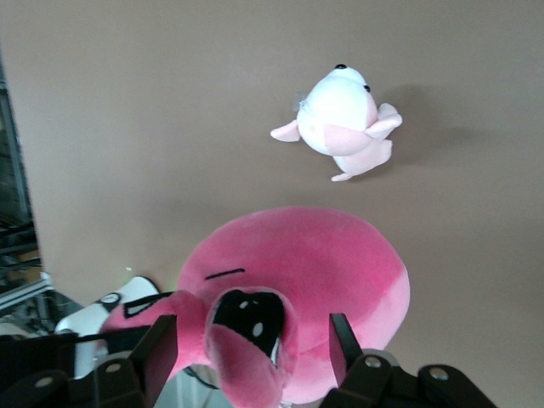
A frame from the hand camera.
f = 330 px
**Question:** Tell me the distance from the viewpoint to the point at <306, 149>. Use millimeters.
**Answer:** 611mm

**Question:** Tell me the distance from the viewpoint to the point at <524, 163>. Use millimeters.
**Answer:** 448mm

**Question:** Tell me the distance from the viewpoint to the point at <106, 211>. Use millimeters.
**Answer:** 1006mm

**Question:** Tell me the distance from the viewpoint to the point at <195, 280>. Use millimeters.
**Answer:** 217mm

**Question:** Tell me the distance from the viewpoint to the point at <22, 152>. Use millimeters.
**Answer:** 1209mm

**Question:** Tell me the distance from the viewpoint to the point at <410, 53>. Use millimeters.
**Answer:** 487mm

